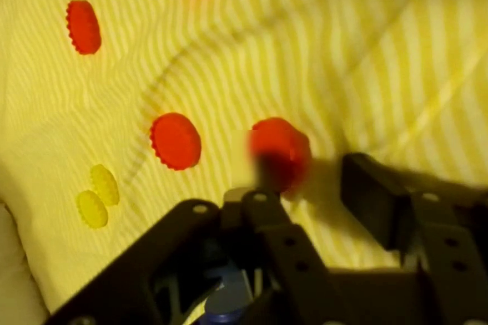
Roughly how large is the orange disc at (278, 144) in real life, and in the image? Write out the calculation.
Real span ≈ 3.1 cm
Opposite edges: (267, 119), (296, 185)
Span in pixels = √((296 − 267)² + (185 − 119)²) = 72 px
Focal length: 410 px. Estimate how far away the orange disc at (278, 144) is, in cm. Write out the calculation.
Distance from the camera = focal length × real span / span in pixels = 410 × 3.1 / 72 = 17.7 cm
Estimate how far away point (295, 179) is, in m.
0.172
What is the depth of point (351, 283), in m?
0.091
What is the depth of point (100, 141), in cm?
27.7
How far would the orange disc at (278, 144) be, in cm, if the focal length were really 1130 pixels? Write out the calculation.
Distance from the camera = focal length × real span / span in pixels = 1130 × 3.1 / 72 = 48.7 cm
